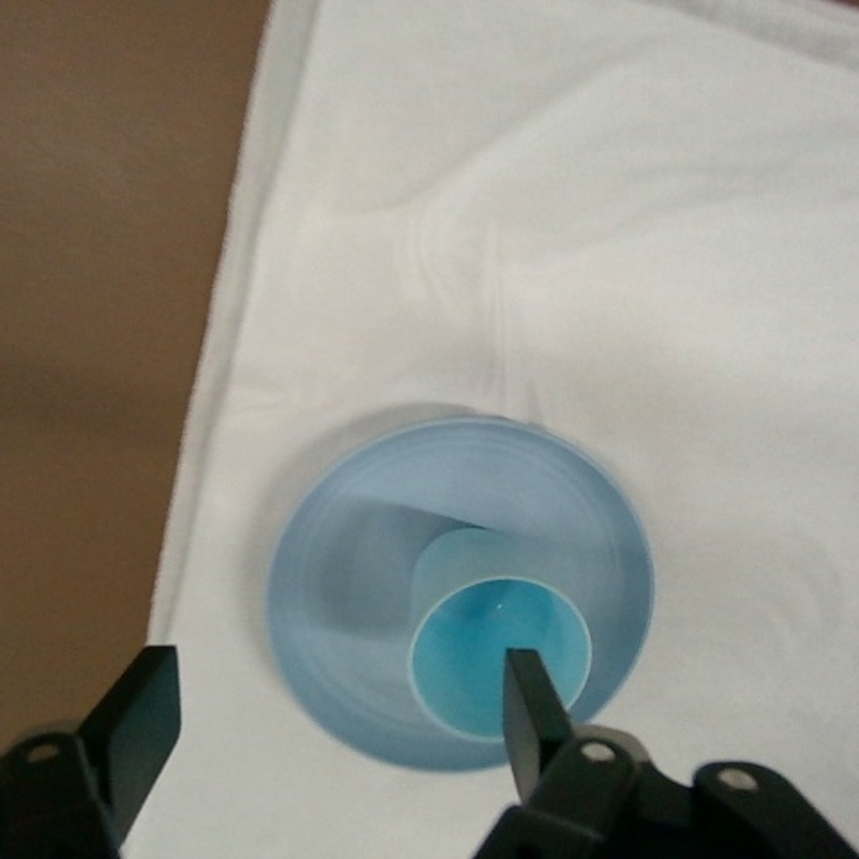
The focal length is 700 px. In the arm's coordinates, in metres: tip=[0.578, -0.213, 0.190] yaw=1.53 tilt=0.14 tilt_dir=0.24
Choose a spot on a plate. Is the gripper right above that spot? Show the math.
Plate: at (342, 591)
Going straight down, the gripper lands at: (347, 477)
Gap right in the image ≈ -0.003 m
Gap up in the image ≈ -0.062 m
Image right, in the arm's axes = (cos(yaw), sin(yaw)) = (cos(1.53), sin(1.53)) = (0.041, 0.999)
Image up, in the arm's axes = (-sin(yaw), cos(yaw)) = (-0.999, 0.041)
Move = gap right * image right + gap up * image up = -0.003 * (0.041, 0.999) + (-0.062) * (-0.999, 0.041) = (0.062, -0.006) m
Goal = tip + move = (0.578, -0.213) + (0.062, -0.006) = (0.640, -0.219) m
Distance to move = sqrt(0.062^2 + (-0.006)^2) = 0.062 m
Lined up (within 0.02 m)? 0.062 >= 0.02, so no
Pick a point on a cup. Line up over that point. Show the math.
Cup: at (485, 648)
Going straight down, the gripper lands at: (347, 477)
Gap right in the image ≈ 0.068 m
Gap up in the image ≈ -0.085 m
Image right, in the arm's axes = (cos(yaw), sin(yaw)) = (cos(1.53), sin(1.53)) = (0.041, 0.999)
Image up, in the arm's axes = (-sin(yaw), cos(yaw)) = (-0.999, 0.041)
Move = gap right * image right + gap up * image up = 0.068 * (0.041, 0.999) + (-0.085) * (-0.999, 0.041) = (0.088, 0.064) m
Goal = tip + move = (0.578, -0.213) + (0.088, 0.064) = (0.666, -0.149) m
Distance to move = sqrt(0.088^2 + 0.064^2) = 0.109 m
Lined up before the move (within 0.02 m)? 0.109 >= 0.02, so no
